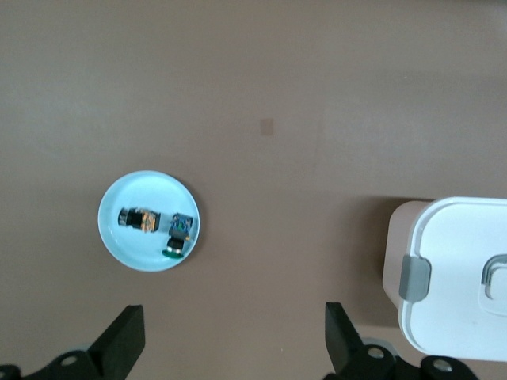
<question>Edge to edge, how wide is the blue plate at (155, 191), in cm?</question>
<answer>18.4cm</answer>
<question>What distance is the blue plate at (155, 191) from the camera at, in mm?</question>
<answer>565mm</answer>
